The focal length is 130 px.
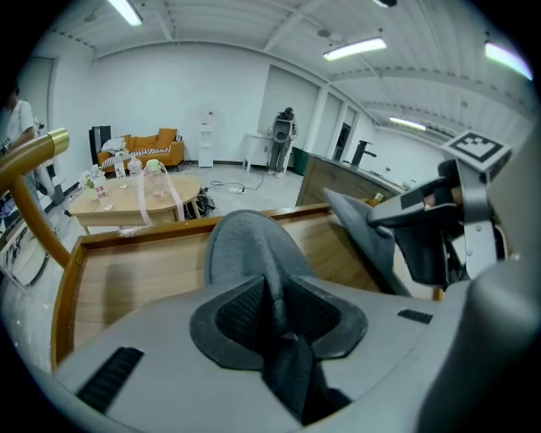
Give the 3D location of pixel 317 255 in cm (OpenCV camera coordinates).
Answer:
(5.8, 5.5, 15.9)

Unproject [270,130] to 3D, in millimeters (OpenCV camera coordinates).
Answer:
(-79, -1930, 2644)

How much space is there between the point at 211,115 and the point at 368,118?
16.524 ft

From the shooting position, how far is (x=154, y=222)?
49.8 centimetres

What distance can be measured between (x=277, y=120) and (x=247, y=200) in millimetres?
1700

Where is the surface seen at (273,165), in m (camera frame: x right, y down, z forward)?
(-0.001, -1.028, 2.586)

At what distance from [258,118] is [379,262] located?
10.506 ft

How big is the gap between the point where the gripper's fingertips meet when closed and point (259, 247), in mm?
31

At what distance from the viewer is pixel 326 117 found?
3.049 meters

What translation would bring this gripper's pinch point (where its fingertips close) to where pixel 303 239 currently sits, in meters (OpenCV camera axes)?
(0.035, -0.017, 0.066)

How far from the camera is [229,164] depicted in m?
2.784

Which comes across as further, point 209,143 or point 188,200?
point 209,143

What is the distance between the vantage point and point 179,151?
199.7 cm

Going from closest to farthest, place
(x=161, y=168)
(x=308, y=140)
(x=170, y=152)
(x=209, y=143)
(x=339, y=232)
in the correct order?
(x=339, y=232) → (x=161, y=168) → (x=170, y=152) → (x=209, y=143) → (x=308, y=140)

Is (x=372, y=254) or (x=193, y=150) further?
(x=193, y=150)

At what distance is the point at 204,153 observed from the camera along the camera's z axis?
2197 millimetres

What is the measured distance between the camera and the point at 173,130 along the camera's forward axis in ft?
6.077

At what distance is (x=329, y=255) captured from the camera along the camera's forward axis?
163 millimetres

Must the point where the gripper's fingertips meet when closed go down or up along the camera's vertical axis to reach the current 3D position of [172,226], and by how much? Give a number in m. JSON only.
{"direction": "up", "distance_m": 0.040}

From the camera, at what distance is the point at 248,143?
97.42 inches

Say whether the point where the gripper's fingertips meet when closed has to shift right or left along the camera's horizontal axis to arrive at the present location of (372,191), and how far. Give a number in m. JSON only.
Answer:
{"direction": "right", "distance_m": 0.336}

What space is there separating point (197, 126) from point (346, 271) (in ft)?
10.269

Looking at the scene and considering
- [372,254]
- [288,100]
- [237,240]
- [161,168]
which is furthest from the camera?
[288,100]

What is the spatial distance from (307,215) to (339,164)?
1.300 feet

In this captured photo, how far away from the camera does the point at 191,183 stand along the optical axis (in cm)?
70.6

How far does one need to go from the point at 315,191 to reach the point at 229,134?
8.763 feet
